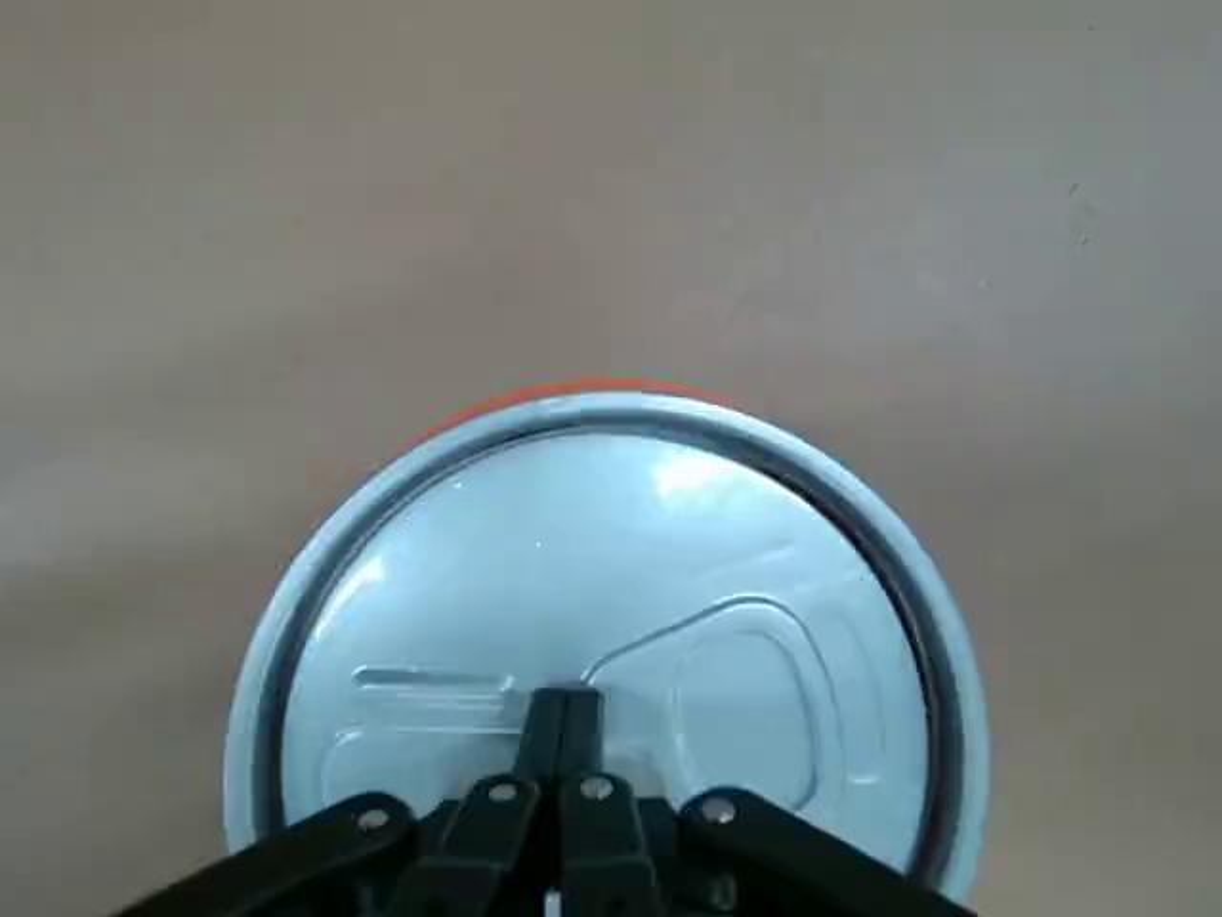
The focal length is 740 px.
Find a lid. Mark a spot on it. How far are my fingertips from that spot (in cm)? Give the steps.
Where the fingertips would meet: at (573, 721), depth: about 15.6 cm
Lid: at (638, 549), depth: about 15.9 cm
Forward = object depth - fingertip depth = 15.9 - 15.6 = 0.3 cm
Right of the fingertips: about 1.4 cm
Down from the fingertips: about -3.6 cm
Total distance = sqrt(forward^2 + right^2 + down^2) = sqrt(0.3^2 + 1.4^2 + (-3.6)^2) = 3.9 cm
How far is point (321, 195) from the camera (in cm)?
36.3
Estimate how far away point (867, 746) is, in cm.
16.3
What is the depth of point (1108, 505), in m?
0.377
